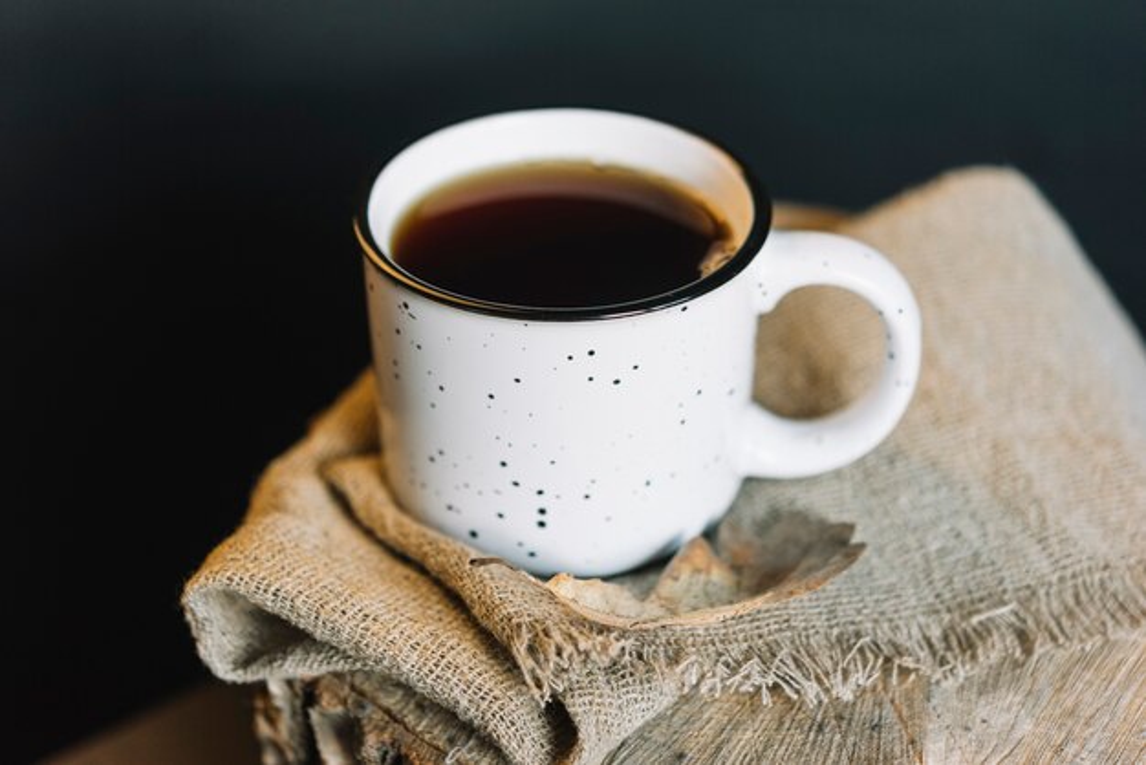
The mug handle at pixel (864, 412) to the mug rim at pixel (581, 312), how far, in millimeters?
88
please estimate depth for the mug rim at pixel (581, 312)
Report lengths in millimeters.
390
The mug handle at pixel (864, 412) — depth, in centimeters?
44.4
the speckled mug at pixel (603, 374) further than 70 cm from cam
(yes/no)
no
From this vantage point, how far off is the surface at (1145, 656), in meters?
0.435
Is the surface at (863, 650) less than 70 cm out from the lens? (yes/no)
yes
